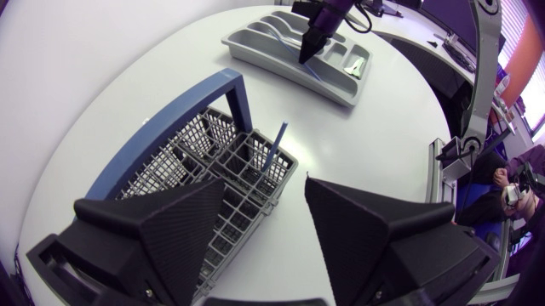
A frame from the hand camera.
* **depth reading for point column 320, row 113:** 15 inches
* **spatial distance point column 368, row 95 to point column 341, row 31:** 14 inches
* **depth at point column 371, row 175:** 13 inches
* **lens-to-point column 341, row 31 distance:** 24 inches
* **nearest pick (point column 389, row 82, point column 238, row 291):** point column 238, row 291
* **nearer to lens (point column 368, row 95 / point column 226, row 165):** point column 226, row 165
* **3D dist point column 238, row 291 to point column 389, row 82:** 25 inches
